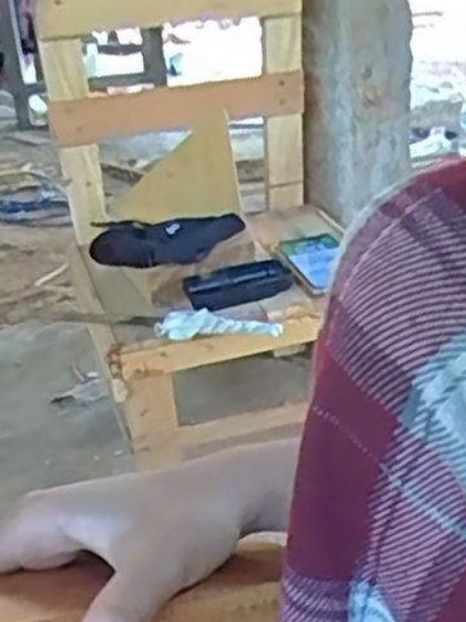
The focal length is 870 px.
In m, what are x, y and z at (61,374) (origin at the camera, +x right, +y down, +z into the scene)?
(-0.259, 0.098, 1.337)

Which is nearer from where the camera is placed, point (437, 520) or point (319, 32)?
point (437, 520)

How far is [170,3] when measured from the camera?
993 mm

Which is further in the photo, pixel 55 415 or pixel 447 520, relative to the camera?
pixel 55 415

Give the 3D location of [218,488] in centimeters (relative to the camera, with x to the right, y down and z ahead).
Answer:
(-0.6, 7.2, 35.0)

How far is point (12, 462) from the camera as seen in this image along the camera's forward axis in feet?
3.601

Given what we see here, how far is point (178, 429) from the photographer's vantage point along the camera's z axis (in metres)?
0.919

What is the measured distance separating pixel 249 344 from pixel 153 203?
0.763 feet

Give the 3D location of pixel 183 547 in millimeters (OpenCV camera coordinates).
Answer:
(-18, 86, 313)

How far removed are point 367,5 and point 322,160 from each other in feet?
0.633

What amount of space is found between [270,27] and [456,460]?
90.6cm

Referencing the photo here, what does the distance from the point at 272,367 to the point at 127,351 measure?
1.315 ft

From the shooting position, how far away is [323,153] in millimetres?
1150

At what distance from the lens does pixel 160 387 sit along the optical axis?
888 millimetres

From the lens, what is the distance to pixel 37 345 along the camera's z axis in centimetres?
142.1

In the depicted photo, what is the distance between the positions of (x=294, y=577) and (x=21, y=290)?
146.0cm

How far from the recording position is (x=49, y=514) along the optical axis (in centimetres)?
32.5

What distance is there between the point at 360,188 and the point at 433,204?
951mm

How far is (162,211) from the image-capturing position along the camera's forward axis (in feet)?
3.418

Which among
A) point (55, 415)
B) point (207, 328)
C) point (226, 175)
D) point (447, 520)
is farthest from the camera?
point (55, 415)

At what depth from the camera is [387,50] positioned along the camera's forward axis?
1.149m

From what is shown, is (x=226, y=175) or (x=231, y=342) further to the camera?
(x=226, y=175)

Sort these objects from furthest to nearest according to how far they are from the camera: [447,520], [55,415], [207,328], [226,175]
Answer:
[55,415] > [226,175] > [207,328] > [447,520]
